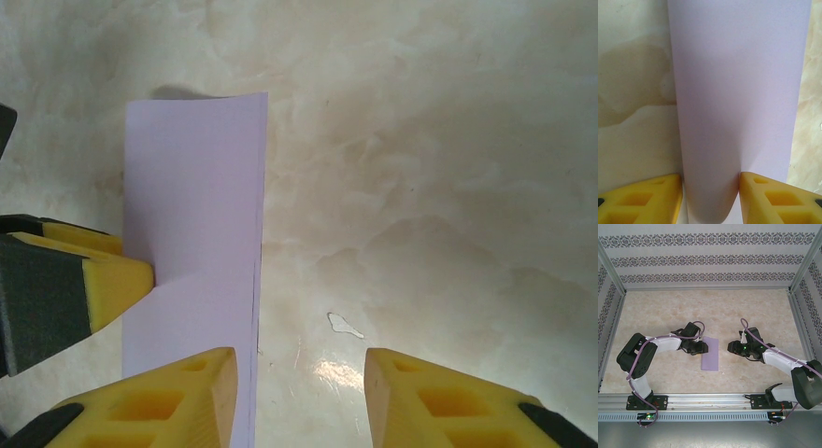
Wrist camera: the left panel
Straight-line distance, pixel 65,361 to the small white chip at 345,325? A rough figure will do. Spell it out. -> twenty-eight centimetres
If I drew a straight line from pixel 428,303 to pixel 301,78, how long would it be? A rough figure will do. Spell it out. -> ten centimetres
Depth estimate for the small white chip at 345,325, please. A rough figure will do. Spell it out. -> fourteen centimetres
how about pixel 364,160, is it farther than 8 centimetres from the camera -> yes
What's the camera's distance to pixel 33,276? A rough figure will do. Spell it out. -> fifteen centimetres
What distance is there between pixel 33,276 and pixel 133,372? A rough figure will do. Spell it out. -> nine centimetres
